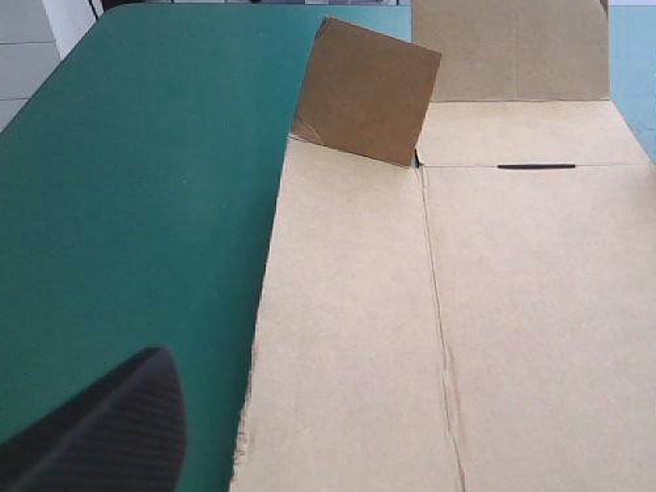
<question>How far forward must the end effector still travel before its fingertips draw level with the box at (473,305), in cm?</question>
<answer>I'd say 23.1cm.</answer>
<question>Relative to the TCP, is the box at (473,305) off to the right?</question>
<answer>yep</answer>
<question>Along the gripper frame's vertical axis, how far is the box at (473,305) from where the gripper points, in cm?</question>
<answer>It's 11.0cm down.</answer>
